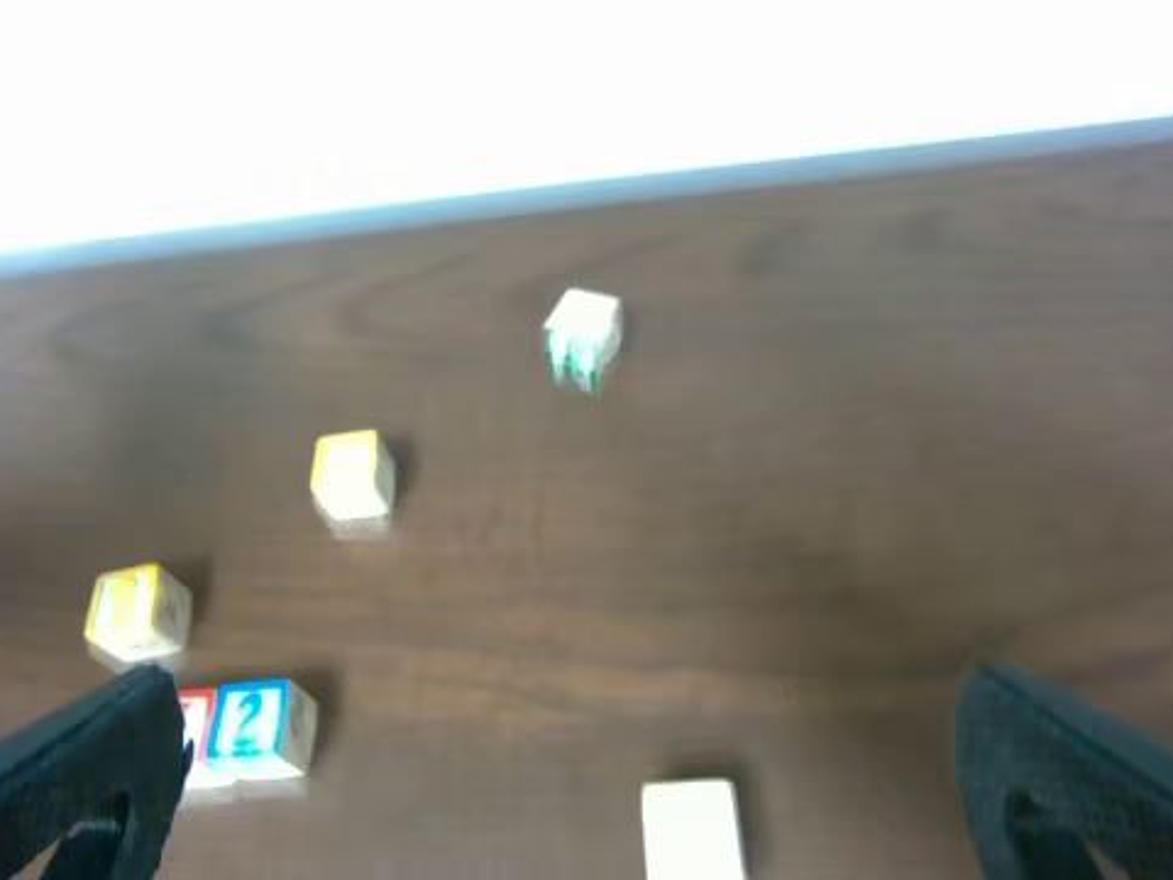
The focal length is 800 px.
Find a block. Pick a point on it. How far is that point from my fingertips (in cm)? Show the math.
Where the fingertips would meet: at (555, 728), depth ≈ 9.5 cm
Block: at (582, 328), depth ≈ 39.8 cm
Ahead = object depth - fingertip depth = 39.8 - 9.5 = 30.3 cm
Right of the fingertips ≈ 1.3 cm
Down from the fingertips ≈ -8.9 cm
Distance = sqrt(ahead^2 + right^2 + down^2) = sqrt(30.3^2 + 1.3^2 + (-8.9)^2) = 31.6 cm
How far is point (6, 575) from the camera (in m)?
0.401
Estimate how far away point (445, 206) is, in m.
0.533
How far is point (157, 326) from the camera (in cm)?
50.2
